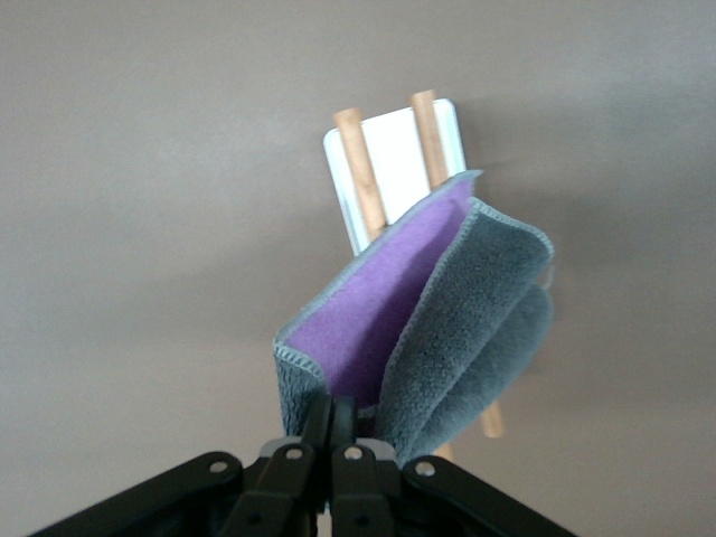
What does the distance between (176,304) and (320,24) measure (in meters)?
0.280

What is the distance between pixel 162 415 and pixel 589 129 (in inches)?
19.04

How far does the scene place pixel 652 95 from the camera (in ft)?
1.078

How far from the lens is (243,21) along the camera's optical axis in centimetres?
33.9

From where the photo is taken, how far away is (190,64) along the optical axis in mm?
352

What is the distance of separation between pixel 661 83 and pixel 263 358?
0.407 meters

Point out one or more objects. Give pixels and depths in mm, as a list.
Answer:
- towel [448,326]: 169 mm
- rack [391,144]: 347 mm

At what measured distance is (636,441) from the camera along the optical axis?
413 mm

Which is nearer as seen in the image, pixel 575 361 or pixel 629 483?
pixel 575 361

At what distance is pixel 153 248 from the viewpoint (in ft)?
1.317

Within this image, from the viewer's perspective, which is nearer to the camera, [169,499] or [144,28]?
[169,499]

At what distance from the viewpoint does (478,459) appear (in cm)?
43.5

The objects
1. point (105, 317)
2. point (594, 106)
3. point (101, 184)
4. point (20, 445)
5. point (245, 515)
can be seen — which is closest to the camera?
point (245, 515)

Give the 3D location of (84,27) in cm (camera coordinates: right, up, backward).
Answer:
(-22.6, 20.1, -35.1)

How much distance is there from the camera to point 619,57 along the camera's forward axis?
0.323m

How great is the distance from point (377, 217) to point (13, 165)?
360 mm

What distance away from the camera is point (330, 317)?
0.556 ft

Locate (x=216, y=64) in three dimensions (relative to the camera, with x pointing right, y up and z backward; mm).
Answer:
(-118, 170, -350)
